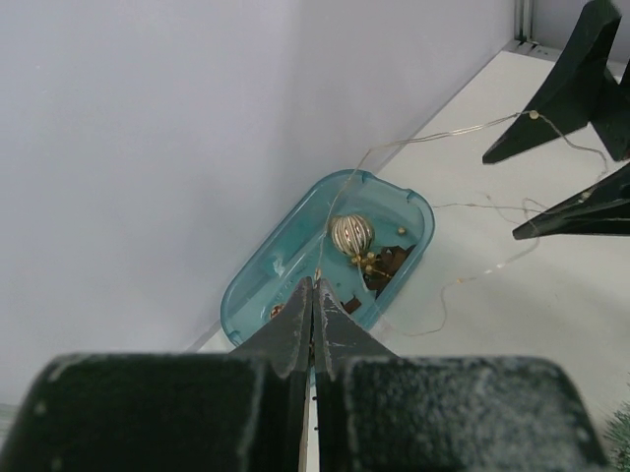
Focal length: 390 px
Query: Checking: how far is the spot at column 351, row 25 from my camera right now, in millimetres?
Result: 586
Query: How far from the camera would you say the spot at column 26, row 239 is, in millimetres?
Result: 471
Query: in the picture how much farther away the spot at column 288, row 174 is than the spot at column 565, row 348
(Unit: millimetres)
Result: 167
